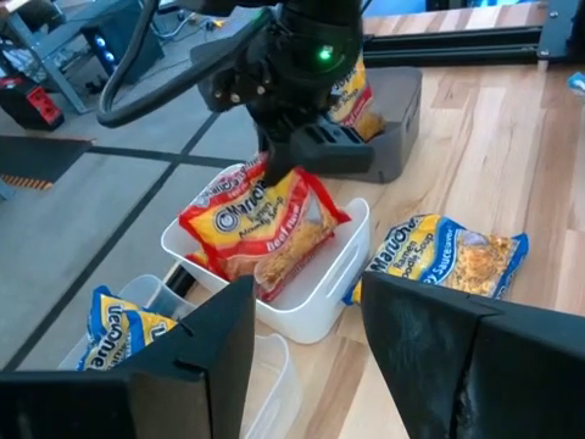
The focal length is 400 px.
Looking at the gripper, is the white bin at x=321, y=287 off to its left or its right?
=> Right
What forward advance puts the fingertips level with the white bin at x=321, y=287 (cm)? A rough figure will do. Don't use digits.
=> Nineteen centimetres
